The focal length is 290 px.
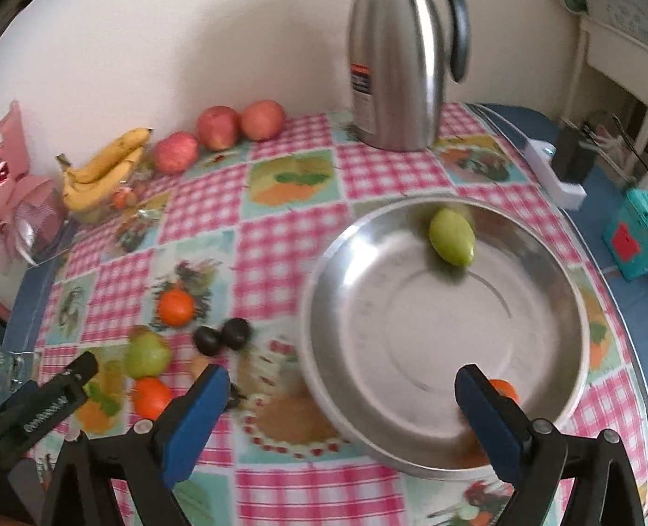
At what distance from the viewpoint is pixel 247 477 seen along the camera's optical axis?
6.36 inches

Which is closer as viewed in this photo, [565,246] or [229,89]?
[565,246]

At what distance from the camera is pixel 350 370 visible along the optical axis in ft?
0.648

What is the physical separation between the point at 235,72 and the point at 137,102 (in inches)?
7.49

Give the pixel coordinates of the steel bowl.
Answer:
(448, 340)

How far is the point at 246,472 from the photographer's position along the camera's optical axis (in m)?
0.164

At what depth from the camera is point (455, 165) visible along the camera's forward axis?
0.316 metres

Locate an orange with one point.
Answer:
[504, 389]

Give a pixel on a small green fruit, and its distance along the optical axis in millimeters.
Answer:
(451, 243), 225 millimeters

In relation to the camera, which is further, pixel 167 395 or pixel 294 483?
pixel 167 395

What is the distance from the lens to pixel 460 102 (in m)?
0.426

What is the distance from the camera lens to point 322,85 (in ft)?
1.373

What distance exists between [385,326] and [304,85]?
41.4cm

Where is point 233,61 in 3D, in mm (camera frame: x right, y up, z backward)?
(-152, 334, -362)

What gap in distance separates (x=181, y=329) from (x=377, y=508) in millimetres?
230

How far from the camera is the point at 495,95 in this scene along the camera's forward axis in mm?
412

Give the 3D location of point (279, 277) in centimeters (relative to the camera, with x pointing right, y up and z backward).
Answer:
(-4.1, -1.3, -26.0)

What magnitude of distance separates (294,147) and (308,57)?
170 millimetres

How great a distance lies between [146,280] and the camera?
294 mm

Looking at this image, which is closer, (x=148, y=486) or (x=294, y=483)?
(x=148, y=486)
